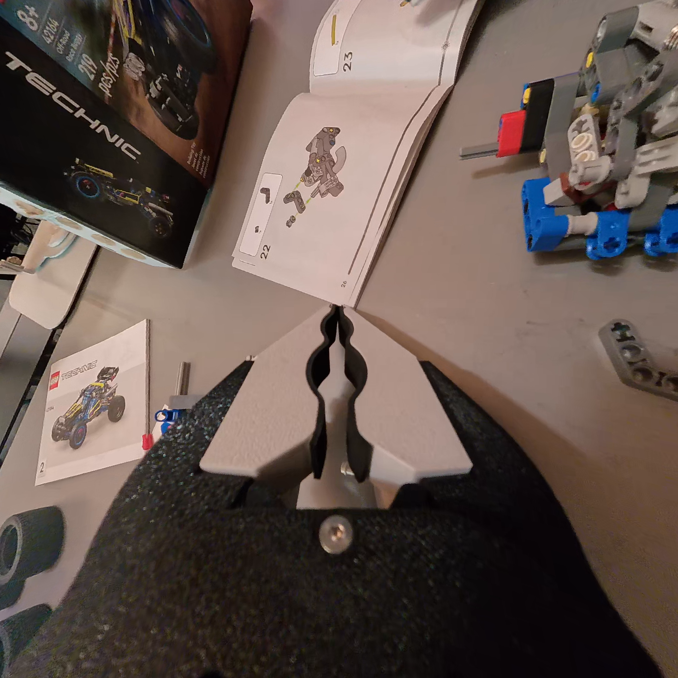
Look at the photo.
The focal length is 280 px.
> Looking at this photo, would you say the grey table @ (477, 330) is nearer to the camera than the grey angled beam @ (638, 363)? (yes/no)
no
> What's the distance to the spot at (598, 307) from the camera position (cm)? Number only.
10.9
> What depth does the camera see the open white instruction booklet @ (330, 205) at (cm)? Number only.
16.5
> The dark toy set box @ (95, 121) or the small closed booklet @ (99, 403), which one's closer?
dark toy set box
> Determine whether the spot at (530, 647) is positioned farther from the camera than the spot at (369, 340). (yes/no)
no
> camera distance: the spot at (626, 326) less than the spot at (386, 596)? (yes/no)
no
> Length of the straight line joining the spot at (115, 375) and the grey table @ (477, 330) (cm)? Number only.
26.1
